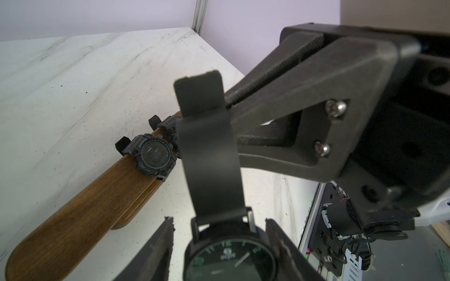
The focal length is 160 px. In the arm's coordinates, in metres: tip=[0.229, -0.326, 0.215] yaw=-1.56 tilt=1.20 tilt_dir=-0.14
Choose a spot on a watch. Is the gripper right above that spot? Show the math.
Watch: at (230, 252)
Where the gripper would land: (221, 227)
Offset right in the image ≈ -0.005 m, ignoring height (the point only appears right of the landing spot because of the viewpoint)
Offset up in the image ≈ -0.014 m
Image right, in the arm's axes = (cos(yaw), sin(yaw)) = (cos(-1.56), sin(-1.56)) = (0.011, -1.000)
Image up, in the arm's axes = (-sin(yaw), cos(yaw)) = (1.000, 0.011)
Move = offset right × image right + offset up × image up = -0.005 × (0.011, -1.000) + (-0.014) × (1.000, 0.011) = (-0.014, 0.005) m
Goal = tip + move = (0.229, -0.326) + (-0.014, 0.005) = (0.215, -0.321) m
Distance to move = √((-0.014)² + 0.005²) = 0.015 m
Lined up (within 0.02 m)? 0.015 < 0.02, so yes
